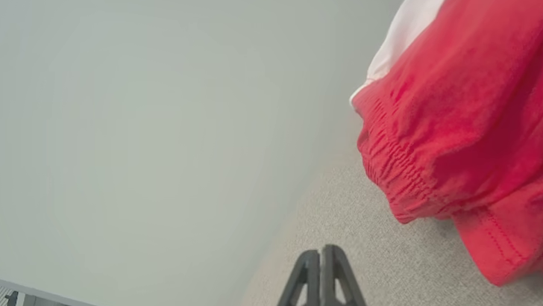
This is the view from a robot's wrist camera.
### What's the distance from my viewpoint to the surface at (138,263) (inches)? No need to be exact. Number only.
34

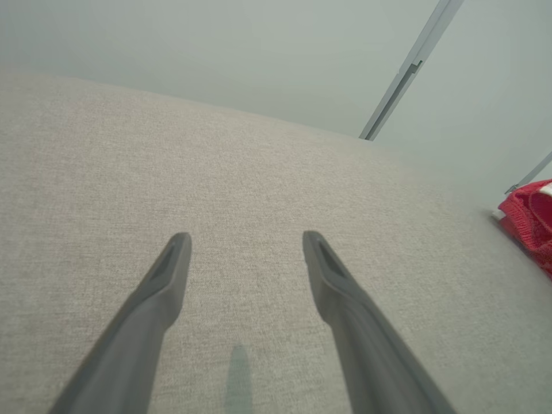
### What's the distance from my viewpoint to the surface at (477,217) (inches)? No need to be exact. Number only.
16

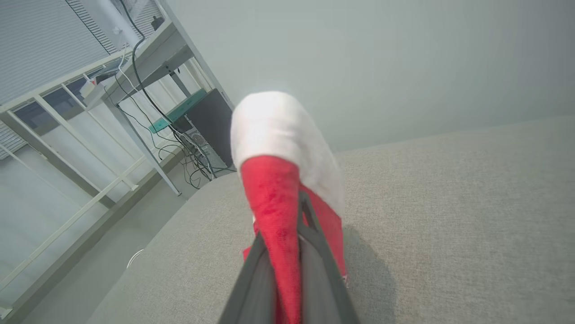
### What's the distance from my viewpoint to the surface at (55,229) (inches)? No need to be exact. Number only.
56

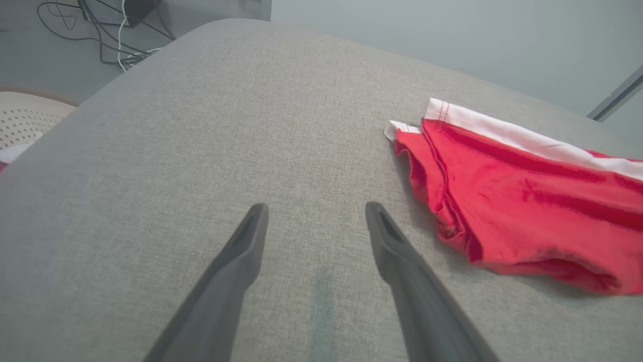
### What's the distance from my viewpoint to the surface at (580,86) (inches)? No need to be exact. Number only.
25

